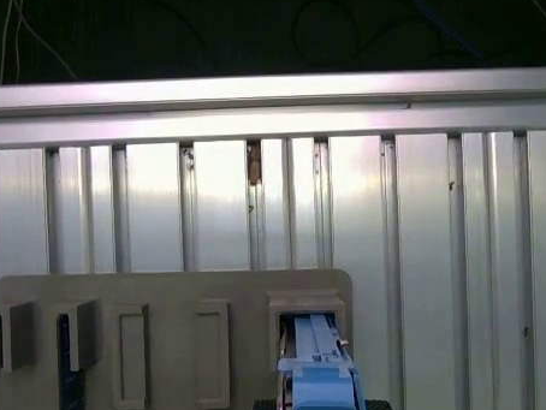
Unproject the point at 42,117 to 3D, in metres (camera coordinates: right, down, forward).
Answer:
(-0.136, -0.052, 0.290)

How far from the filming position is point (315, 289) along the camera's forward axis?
10.67 inches

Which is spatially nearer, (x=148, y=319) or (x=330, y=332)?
(x=330, y=332)

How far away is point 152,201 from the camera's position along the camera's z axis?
0.28 m

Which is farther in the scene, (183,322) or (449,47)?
(449,47)

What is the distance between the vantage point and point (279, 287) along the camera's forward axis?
0.27 metres

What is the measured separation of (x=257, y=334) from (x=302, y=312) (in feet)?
0.14

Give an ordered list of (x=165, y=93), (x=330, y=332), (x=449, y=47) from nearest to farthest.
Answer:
(x=330, y=332)
(x=165, y=93)
(x=449, y=47)

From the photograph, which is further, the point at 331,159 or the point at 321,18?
the point at 321,18

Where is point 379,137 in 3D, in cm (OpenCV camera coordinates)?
(6.3, -4.0, 28.5)

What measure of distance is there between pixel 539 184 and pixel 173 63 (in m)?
0.98

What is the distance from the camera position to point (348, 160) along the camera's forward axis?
0.931ft

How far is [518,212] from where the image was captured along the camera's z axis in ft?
0.92

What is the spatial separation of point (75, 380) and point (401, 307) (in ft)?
0.62

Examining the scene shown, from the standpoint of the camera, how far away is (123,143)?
0.29 m

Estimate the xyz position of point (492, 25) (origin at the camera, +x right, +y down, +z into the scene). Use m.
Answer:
(0.509, -0.415, 1.114)

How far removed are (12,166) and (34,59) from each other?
100.0cm

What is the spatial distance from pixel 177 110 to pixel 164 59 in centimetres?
90.5

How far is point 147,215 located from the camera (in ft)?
0.93

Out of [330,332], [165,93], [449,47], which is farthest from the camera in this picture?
[449,47]

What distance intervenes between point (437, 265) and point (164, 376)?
172mm

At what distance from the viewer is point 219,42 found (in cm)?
112.6

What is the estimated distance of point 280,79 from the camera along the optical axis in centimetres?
28.7
